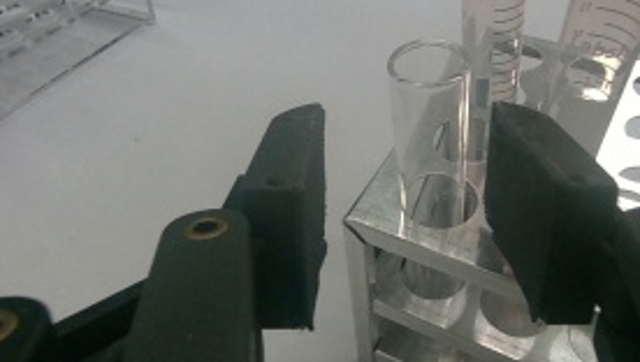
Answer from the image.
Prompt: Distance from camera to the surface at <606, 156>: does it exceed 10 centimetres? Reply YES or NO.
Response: YES

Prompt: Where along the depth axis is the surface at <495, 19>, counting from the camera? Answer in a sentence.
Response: The image puts the surface at <495, 19> at a depth of 12.1 centimetres.

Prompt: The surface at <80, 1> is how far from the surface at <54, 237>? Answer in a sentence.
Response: The segment joining the surface at <54, 237> and the surface at <80, 1> has a length of 16.3 centimetres.

